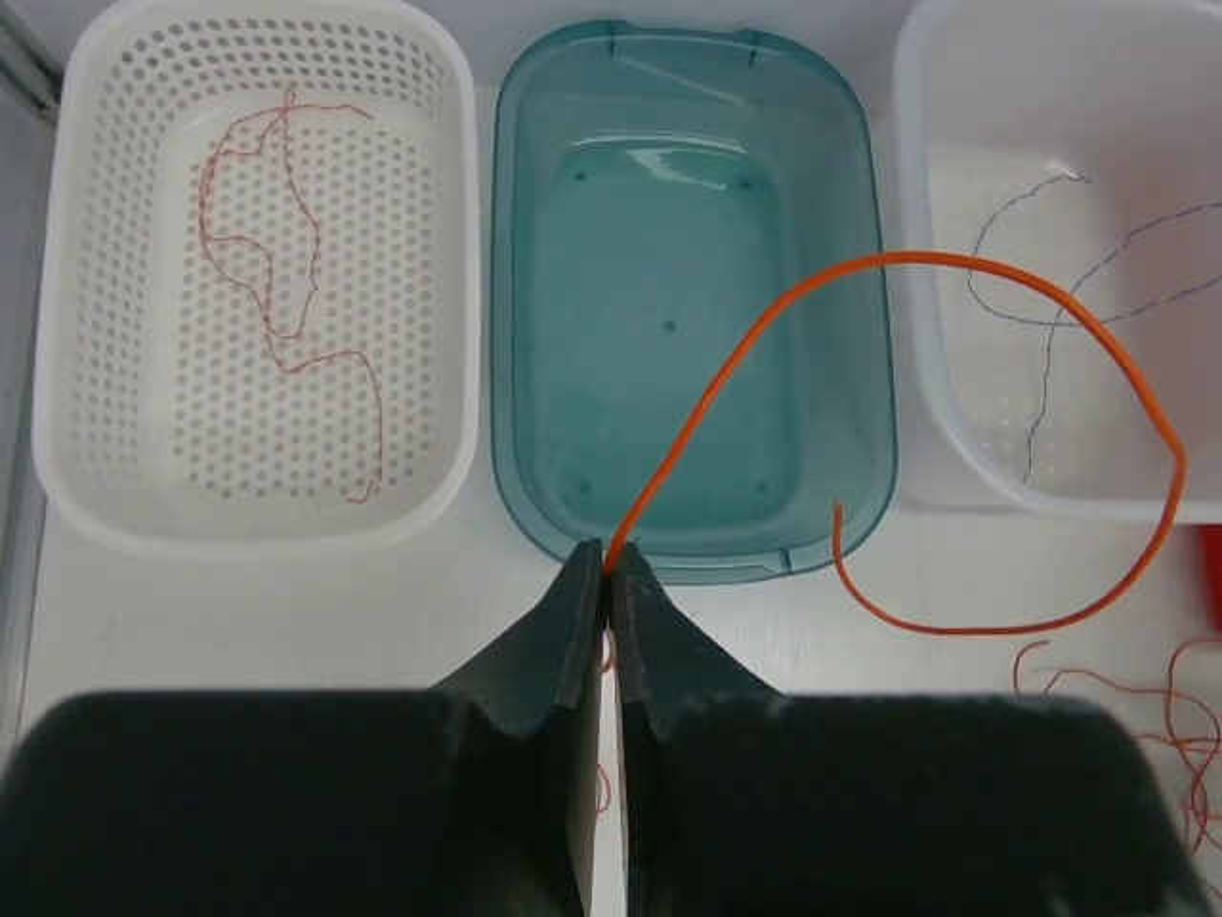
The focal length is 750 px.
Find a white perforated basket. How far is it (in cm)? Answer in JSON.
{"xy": [256, 381], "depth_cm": 51.2}
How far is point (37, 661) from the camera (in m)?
0.478
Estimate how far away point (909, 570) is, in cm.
53.1
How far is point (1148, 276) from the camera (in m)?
0.549
